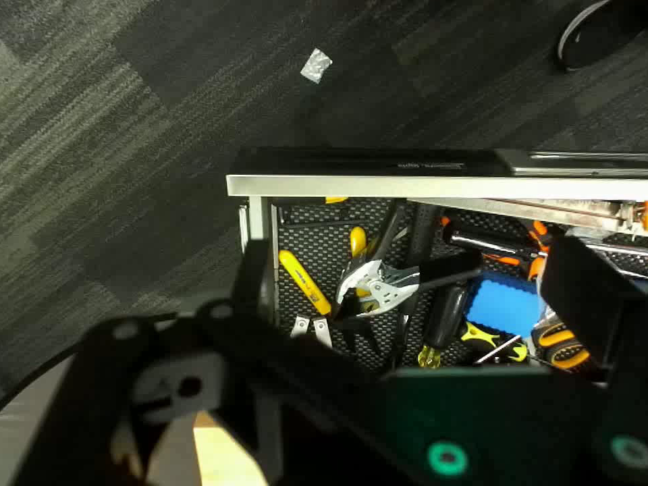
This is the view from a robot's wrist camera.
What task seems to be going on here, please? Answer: Possibly picking a tool from a drawer.
How far from the point at (37, 86) is the blue block at pixel (504, 306)? Give it in cm. Reply in plain English. Answer: Somewhere around 127.0 cm.
How far into the scene is the point at pixel (379, 287), counting from the camera? Give it in cm. Reply in plain English. Answer: 50.9 cm.
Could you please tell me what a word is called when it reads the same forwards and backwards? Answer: Such a word is called a palindrome.
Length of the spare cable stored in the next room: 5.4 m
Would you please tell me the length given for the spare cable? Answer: 5.4 m
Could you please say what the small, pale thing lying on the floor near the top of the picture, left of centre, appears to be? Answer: It appears to be a small, crumpled, silvery-white scrap.
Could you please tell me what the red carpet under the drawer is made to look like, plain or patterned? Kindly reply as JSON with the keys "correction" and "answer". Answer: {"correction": "The carpet is dark grey, not red.", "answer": "patterned"}
how far is the point at pixel (379, 287) from the point at (285, 237) in real life
Give it in cm. Reply in plain English. Answer: Around 10.9 cm.
